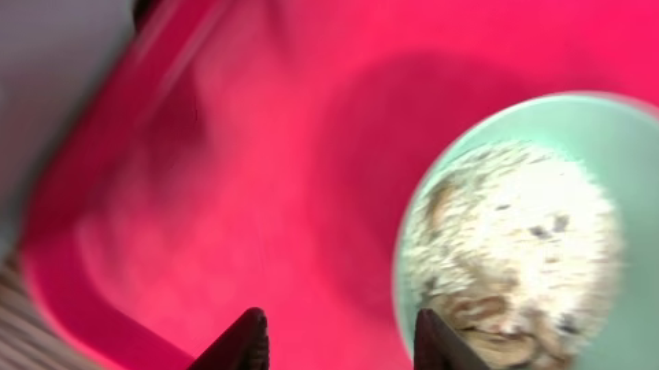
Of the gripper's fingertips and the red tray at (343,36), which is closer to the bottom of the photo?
the gripper's fingertips
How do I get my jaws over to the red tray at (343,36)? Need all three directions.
0 millimetres right, 44 millimetres up, 112 millimetres forward
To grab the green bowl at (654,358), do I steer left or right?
right
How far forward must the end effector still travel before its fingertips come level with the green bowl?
55 millimetres
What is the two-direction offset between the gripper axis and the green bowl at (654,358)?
123 millimetres right, 70 millimetres down
